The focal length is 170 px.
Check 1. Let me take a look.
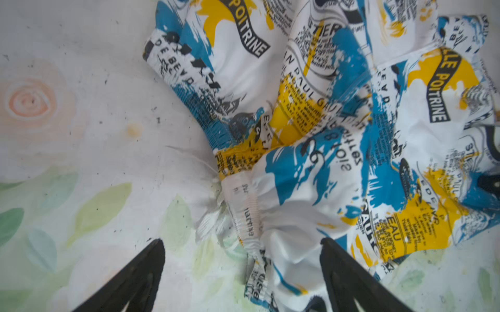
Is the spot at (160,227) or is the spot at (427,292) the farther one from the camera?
The spot at (427,292).
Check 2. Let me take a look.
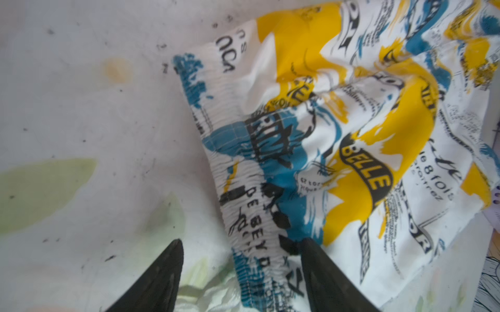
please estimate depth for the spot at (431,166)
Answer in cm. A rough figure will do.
16 cm.
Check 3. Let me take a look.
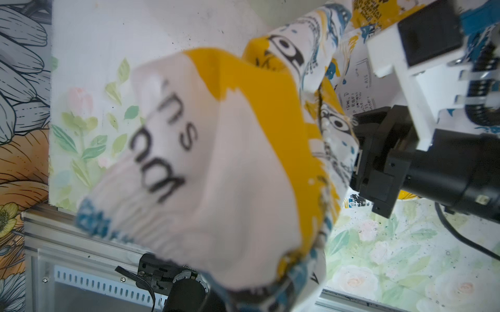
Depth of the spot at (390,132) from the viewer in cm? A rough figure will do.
15 cm.
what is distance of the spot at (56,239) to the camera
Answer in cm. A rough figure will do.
32 cm.
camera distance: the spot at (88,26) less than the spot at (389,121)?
No.
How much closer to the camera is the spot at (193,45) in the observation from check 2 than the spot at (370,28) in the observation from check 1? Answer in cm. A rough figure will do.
7 cm.
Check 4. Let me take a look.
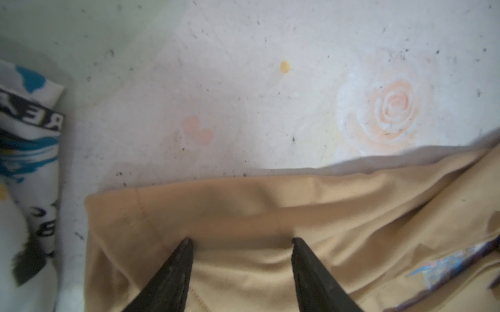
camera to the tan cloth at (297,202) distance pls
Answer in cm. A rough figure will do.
11 cm.
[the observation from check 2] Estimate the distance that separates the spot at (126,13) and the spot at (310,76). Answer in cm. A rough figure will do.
10 cm.
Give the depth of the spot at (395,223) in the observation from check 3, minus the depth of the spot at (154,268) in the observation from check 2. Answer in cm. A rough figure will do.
22 cm.
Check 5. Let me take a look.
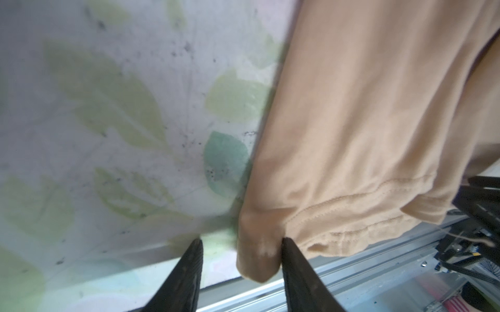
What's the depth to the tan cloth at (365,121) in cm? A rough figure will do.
8 cm.
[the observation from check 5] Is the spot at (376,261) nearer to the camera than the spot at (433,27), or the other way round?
The spot at (433,27).
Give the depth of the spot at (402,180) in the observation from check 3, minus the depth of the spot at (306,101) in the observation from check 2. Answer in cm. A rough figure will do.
3 cm.
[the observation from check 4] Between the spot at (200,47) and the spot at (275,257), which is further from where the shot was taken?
The spot at (275,257).
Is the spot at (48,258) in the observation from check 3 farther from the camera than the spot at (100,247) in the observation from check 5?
Yes.
